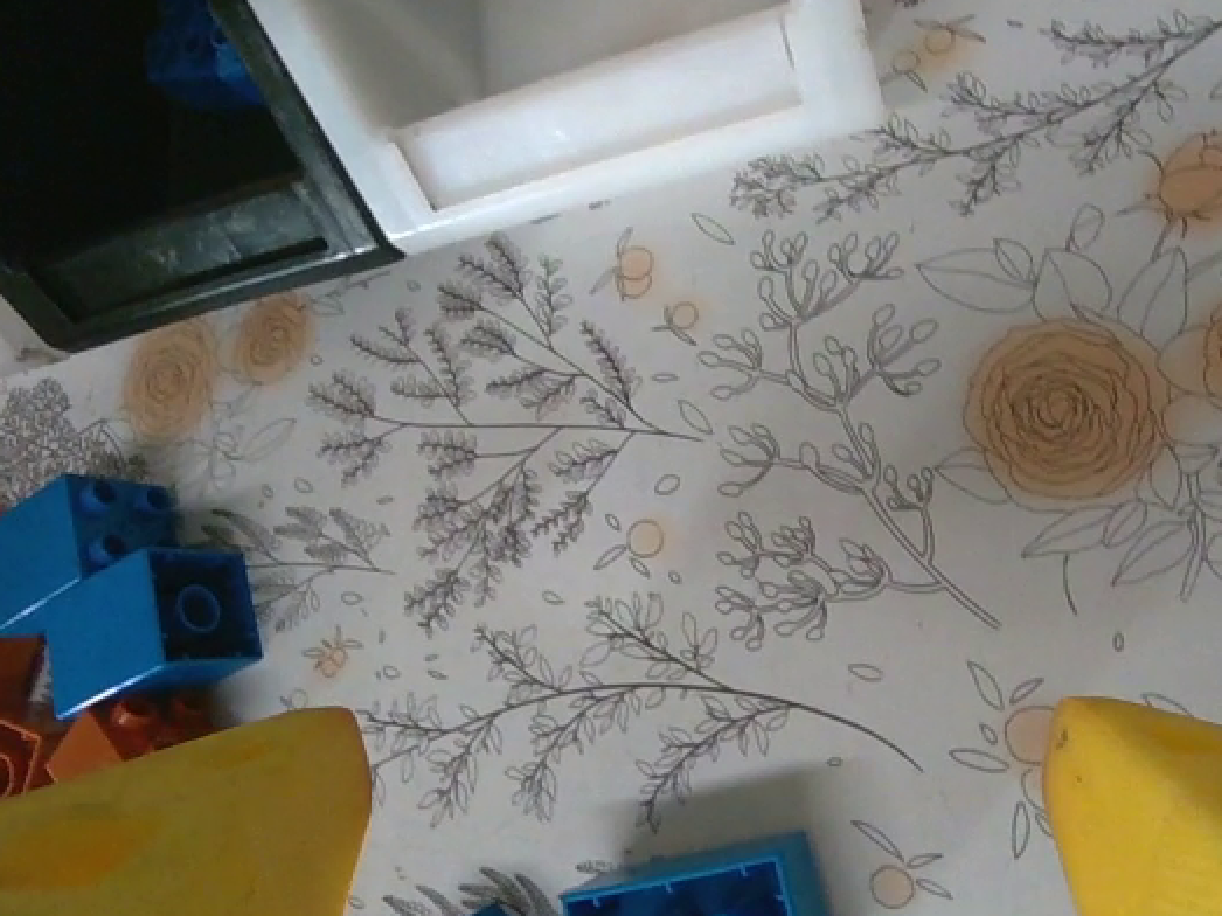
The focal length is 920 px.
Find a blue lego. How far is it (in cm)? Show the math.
Position in the image: (744, 905)
Endpoints: (564, 899), (825, 899)
Span in pixels = 825 − 564 = 261 px
Real span ≈ 5.2 cm
Depth = focal length × real span / span in pixels = 920 × 5.2 / 261 = 18.3 cm
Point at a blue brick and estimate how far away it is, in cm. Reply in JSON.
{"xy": [73, 526], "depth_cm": 24.2}
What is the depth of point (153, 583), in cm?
22.9
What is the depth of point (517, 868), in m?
0.211
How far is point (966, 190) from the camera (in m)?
0.206
